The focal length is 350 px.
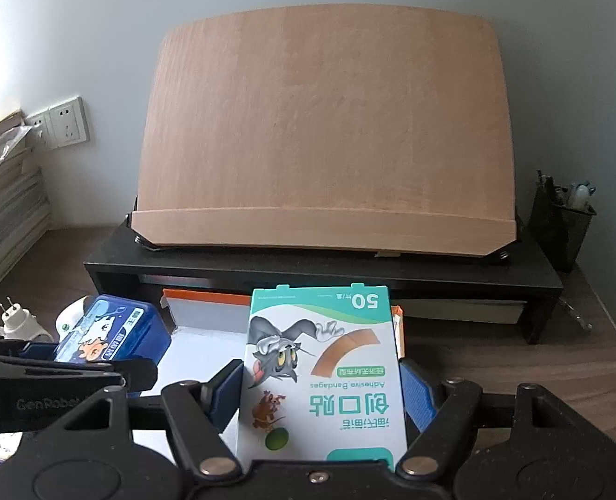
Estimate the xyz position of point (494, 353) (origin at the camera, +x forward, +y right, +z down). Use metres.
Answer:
(0.289, 0.180, 0.097)

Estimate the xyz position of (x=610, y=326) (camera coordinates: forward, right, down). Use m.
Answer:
(0.294, 0.367, 0.082)

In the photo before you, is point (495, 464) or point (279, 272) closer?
point (495, 464)

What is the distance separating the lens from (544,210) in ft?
1.229

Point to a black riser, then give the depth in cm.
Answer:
(317, 265), 29.6 cm

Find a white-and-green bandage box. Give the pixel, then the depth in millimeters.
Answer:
(324, 361), 131 millimeters

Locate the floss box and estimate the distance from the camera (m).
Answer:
(107,333), 0.176 m

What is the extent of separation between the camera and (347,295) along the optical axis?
153 millimetres

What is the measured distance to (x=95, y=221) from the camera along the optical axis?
1.882 ft

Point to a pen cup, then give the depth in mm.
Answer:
(563,221), 353 mm

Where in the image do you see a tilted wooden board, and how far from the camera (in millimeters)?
(325,134), 315 millimeters

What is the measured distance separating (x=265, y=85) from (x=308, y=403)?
309mm

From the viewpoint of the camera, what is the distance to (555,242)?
37.3 centimetres

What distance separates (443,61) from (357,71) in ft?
0.294

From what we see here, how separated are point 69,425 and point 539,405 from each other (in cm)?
11.9

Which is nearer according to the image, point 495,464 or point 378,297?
point 495,464

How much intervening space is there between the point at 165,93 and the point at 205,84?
0.052 metres

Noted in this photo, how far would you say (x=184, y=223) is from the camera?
0.320 meters

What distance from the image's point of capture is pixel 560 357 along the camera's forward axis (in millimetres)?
272

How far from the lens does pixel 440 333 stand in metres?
0.317

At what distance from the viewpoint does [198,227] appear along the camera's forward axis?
0.318m

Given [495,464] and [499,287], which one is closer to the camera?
[495,464]
